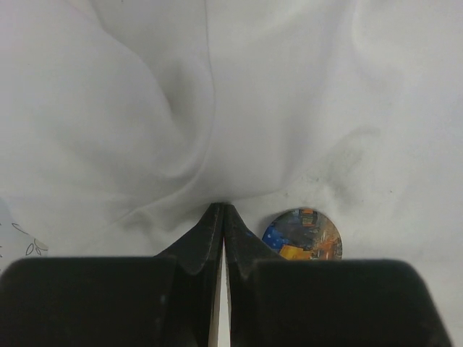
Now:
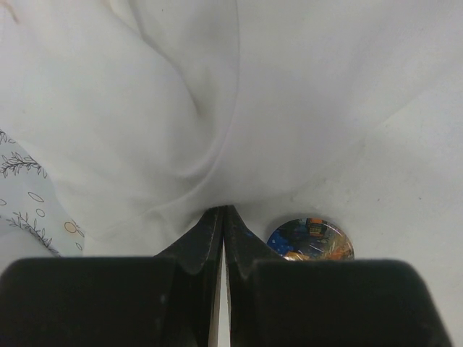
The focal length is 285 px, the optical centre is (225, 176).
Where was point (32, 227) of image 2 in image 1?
out of view
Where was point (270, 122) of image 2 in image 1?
[176, 113]
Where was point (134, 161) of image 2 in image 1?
[41, 168]
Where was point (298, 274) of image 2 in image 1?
on the gripper
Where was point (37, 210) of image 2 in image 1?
out of view
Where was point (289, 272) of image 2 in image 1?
on the gripper
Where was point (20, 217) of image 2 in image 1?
out of view
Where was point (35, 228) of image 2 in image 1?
out of view
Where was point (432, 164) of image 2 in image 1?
[328, 138]
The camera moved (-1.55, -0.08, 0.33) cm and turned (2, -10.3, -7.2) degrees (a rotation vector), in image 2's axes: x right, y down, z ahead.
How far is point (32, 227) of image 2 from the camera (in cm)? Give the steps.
In image 1: out of view, so can't triangulate
Depth ≈ 18.9 cm
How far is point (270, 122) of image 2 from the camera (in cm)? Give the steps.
In image 1: (176, 113)
Lens distortion: small
Corrected for the turn = (176, 113) rotated by (-2, 10.3, 7.2) degrees = (235, 122)
Disparity in x = 235 − 270 = -35 px
Pixels from centre = 235 − 225 = 10 px
Depth = (focal length × move right − pixels from centre × move ahead) / disparity = (285 × (-1.55) − 10 × 0.33) / (-35) = (-441.75 − 3.3) / (-35) = -445.05 / (-35) = 12.7 cm
